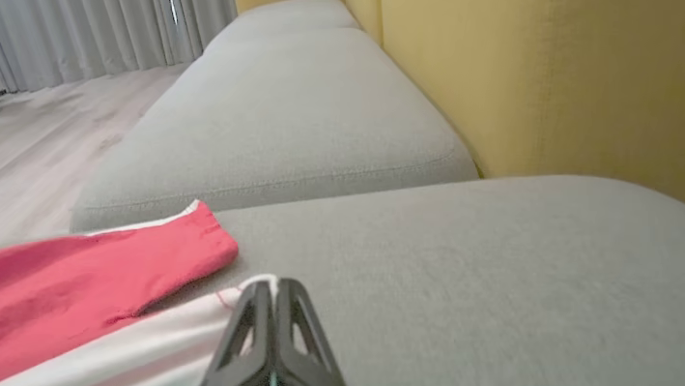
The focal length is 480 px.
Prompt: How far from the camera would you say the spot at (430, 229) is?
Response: approx. 37.8 centimetres

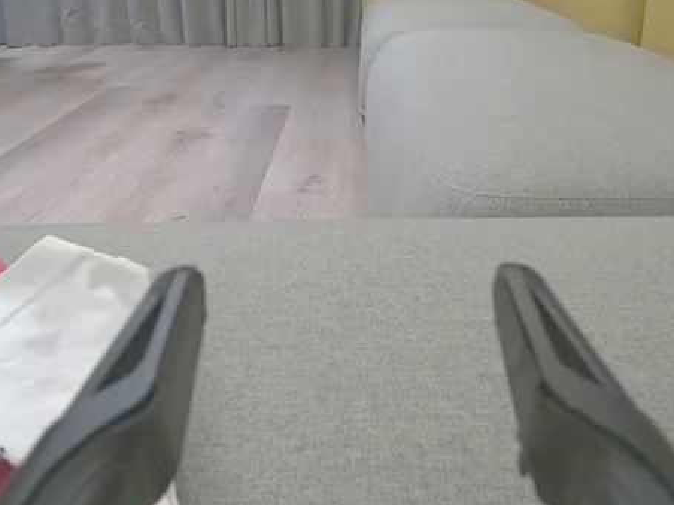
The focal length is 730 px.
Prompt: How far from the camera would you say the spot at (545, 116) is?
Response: approx. 82.8 centimetres

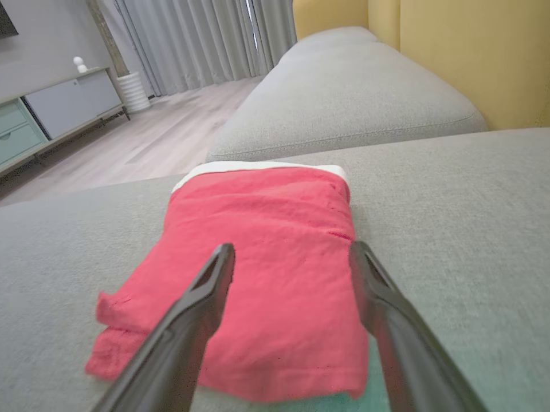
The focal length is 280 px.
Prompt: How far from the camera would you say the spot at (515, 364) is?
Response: approx. 11.8 centimetres

